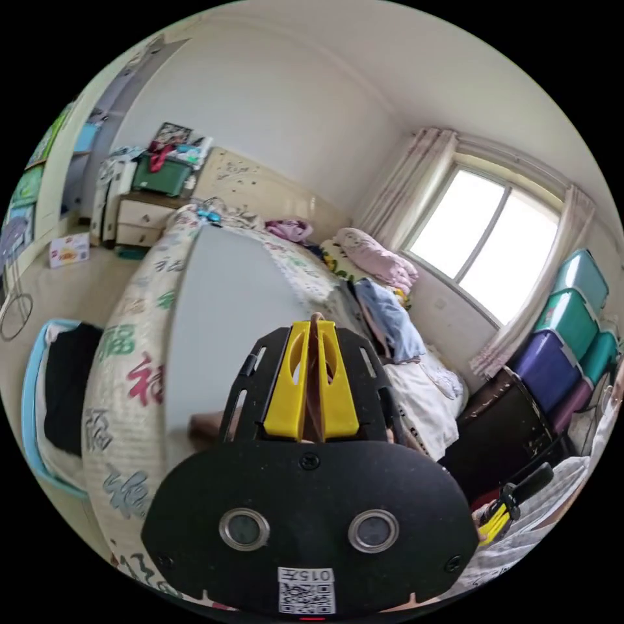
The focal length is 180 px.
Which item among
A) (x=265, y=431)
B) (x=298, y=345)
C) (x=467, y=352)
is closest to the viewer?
(x=265, y=431)

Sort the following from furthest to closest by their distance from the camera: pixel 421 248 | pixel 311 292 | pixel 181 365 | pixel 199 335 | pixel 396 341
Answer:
pixel 421 248 → pixel 311 292 → pixel 396 341 → pixel 199 335 → pixel 181 365

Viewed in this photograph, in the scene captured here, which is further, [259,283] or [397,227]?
[397,227]

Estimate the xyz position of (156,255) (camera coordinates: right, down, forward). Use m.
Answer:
(-0.667, -0.265, 0.564)

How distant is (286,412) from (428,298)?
2.118 m

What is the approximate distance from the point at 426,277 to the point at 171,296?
2166 millimetres

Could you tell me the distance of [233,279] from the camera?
69.0 cm

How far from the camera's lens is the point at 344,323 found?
0.822 meters

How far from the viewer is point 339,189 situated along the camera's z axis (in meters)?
2.169

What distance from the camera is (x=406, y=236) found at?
204.2cm

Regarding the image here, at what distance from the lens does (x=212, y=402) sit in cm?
28.6

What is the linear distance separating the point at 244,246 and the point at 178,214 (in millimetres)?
686

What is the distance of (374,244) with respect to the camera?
5.368 feet

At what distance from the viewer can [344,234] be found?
180.2 centimetres

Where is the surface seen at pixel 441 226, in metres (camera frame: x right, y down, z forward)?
(1.638, -1.180, 1.828)

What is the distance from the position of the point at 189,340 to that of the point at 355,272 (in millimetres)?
1506

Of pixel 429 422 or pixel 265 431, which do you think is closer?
pixel 265 431

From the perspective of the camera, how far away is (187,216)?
1.035 m

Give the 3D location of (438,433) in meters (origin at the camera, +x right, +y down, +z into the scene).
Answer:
(0.442, 0.410, 0.481)

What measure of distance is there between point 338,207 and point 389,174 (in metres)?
0.917

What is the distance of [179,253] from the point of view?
65.7cm

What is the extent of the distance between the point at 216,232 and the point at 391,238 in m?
1.917

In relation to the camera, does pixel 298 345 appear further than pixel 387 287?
No
